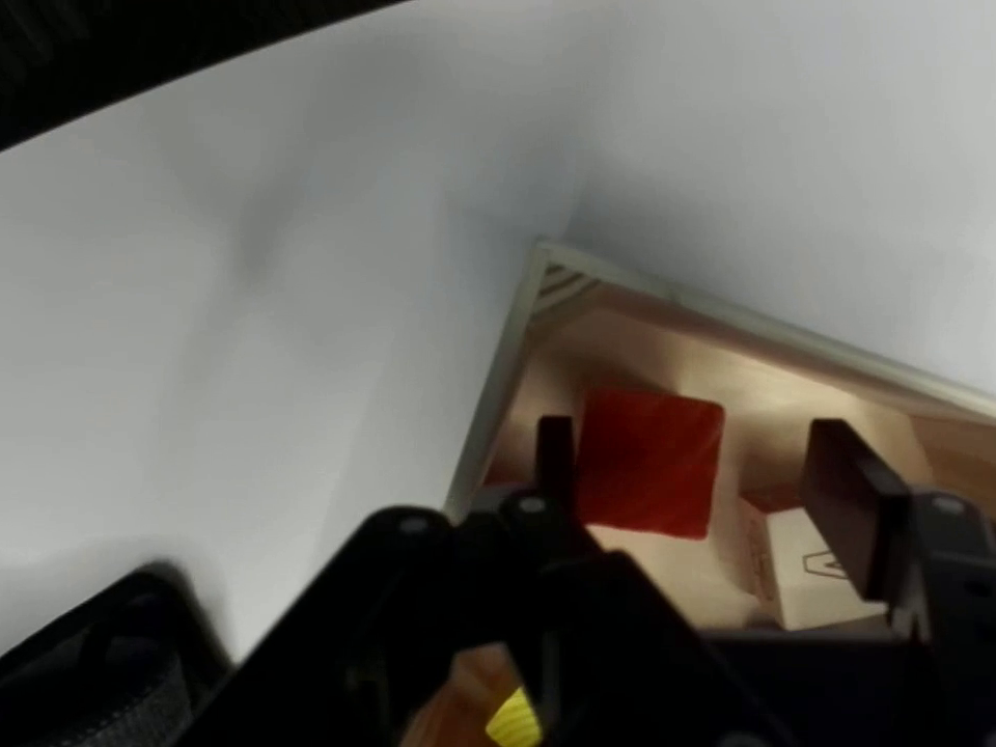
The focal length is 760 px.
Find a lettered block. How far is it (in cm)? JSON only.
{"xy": [812, 591], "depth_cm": 19.0}
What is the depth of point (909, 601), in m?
0.104
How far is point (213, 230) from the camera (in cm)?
22.2
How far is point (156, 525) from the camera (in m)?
0.224
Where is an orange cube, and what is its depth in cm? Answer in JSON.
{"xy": [652, 464], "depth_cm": 17.7}
